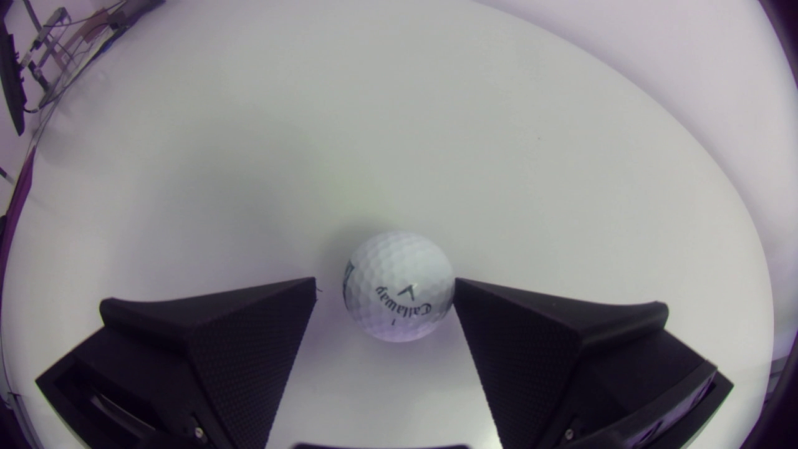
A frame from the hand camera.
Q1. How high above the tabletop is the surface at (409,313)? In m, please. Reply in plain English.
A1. It's 0.026 metres up.

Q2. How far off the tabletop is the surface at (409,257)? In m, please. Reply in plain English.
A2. Its height is 0.029 metres.

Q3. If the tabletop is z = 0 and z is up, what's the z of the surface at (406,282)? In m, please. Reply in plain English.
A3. Its height is 0.029 metres.

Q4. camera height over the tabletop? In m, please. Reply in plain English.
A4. The camera is at 0.133 metres.

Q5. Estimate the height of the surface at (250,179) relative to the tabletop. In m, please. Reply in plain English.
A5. It's 0.000 metres up.

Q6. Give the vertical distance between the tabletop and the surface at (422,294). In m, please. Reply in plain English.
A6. Its height is 0.027 metres.

